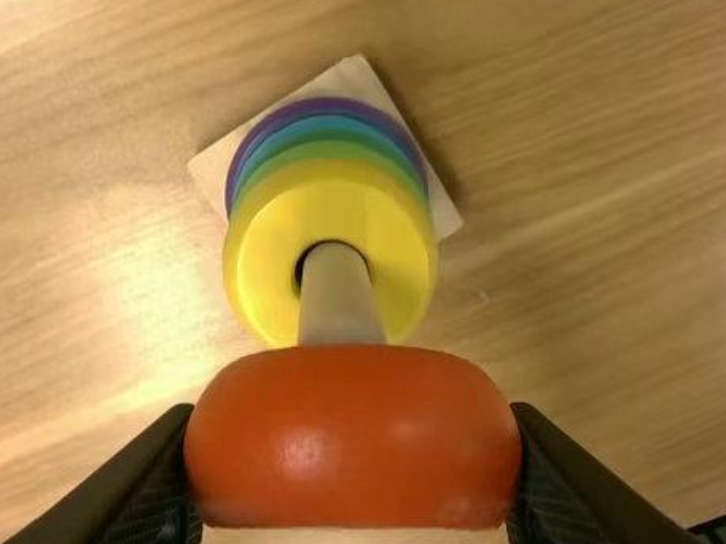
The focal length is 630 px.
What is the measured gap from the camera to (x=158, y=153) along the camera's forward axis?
262 millimetres

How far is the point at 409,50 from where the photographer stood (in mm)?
257

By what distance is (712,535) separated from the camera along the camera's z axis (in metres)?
0.381

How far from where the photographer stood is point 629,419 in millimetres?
317

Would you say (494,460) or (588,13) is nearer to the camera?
(494,460)

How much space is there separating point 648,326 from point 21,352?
0.294 metres

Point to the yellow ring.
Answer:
(260,260)

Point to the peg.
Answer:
(339, 301)

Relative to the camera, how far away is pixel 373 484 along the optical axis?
0.072 m

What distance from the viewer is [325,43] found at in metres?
0.254

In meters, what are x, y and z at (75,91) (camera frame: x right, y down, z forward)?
(-0.120, -0.075, 0.251)

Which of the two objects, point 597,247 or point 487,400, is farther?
point 597,247

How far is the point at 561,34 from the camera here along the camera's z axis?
0.854 feet

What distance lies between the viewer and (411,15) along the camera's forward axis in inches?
9.97

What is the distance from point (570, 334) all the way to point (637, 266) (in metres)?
0.045

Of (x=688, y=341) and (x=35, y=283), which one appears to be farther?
(x=688, y=341)

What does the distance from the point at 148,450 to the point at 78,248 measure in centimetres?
22.1

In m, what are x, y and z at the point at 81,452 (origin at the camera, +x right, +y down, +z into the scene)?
(-0.135, 0.086, 0.299)

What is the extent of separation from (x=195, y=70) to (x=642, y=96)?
19.4 cm
